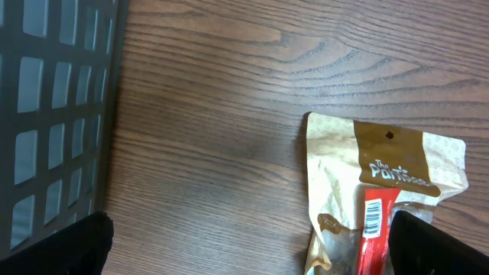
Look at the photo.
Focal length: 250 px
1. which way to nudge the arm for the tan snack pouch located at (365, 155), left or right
From what I can see, right.
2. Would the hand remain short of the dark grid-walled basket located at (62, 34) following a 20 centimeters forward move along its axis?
Nope.
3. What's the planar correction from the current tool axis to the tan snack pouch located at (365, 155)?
Move 10.8 centimeters right and 3.9 centimeters down.
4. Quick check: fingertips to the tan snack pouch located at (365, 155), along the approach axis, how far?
About 12.2 centimeters, forward only.
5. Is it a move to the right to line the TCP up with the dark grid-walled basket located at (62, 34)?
Nope.
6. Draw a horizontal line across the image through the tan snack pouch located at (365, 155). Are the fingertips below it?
Yep.
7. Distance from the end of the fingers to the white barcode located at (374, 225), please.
Estimated at 4.9 centimeters.
